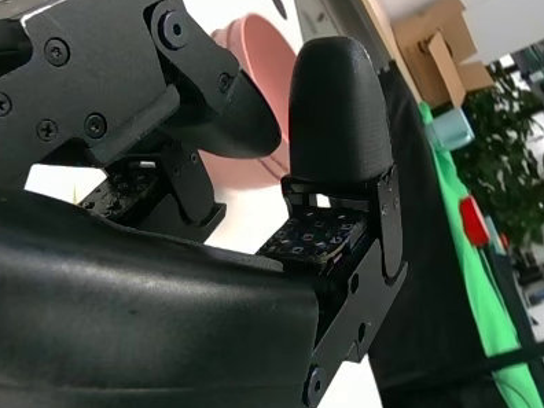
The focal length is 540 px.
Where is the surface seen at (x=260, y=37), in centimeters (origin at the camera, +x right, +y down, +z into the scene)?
(-0.8, -11.9, 38.4)

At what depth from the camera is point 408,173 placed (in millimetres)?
1074

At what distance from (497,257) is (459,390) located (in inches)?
24.66

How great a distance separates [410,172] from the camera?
1.072 meters

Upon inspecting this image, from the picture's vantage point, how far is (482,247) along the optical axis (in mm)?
1249

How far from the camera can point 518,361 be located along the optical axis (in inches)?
31.88

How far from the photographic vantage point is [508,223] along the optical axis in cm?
364.6

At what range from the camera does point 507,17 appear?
232.8 centimetres

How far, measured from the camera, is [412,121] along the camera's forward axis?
44.46 inches

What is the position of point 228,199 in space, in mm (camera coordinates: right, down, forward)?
(-32, -4, 422)

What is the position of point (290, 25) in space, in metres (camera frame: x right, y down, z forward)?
(0.029, -0.281, 0.836)

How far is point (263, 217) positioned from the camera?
472 millimetres

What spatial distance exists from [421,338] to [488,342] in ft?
0.351

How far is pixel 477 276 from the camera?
3.156 ft

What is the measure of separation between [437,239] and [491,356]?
0.224 m
